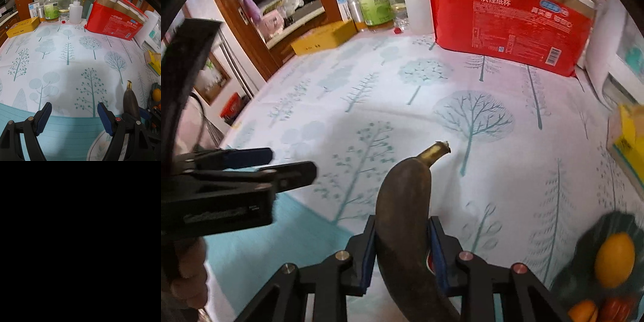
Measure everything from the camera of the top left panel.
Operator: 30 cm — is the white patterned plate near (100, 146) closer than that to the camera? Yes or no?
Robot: yes
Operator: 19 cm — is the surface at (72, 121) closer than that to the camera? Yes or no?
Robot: yes
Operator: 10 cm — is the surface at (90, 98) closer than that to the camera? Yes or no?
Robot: no
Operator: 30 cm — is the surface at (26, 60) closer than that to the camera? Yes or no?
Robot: yes
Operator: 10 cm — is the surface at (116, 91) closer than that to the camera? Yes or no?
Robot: no
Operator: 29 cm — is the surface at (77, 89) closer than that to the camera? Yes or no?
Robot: yes
